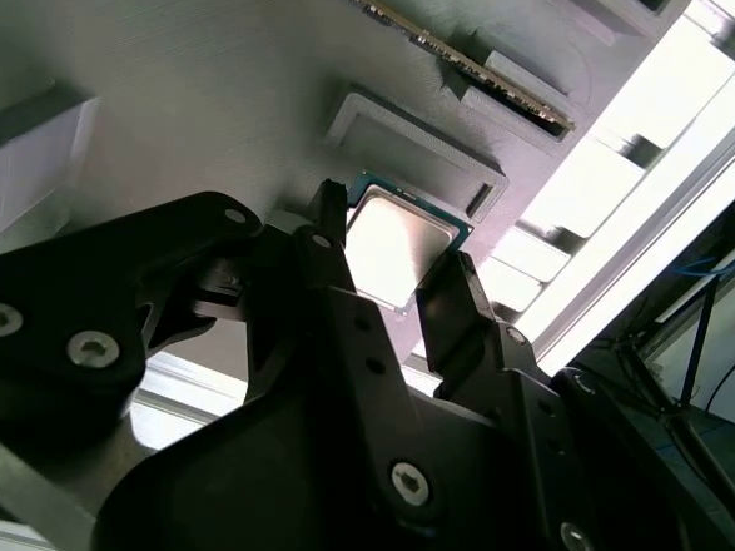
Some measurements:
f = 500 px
[request] How much more remote from the camera is the spot at pixel <525, 229> than the spot at pixel <527, 99>? Reply in plain English.
[reply] It's 2.4 in farther away.
[request] What's the distance from my viewpoint to the cpu seen at <397, 236>? Reply in plain English.
[reply] It's 5.7 in away.
[request] Tell me the distance from the viewpoint to the spot at pixel <129, 115>. Reply in plain English.
[reply] The depth is 6.1 in.
[request] Need to know the nearer one: the large grey plastic plate seen at <204, 89> or the spot at pixel <561, 406>. Reply in plain English.
[reply] I'd say the spot at pixel <561, 406>.
[request] How much distance separates the camera from the spot at pixel <322, 165>? Reply in plain English.
[reply] 6.5 in.
[request] The spot at pixel <681, 182> — depth? Reply in plain English.
[reply] About 7.1 in from the camera.
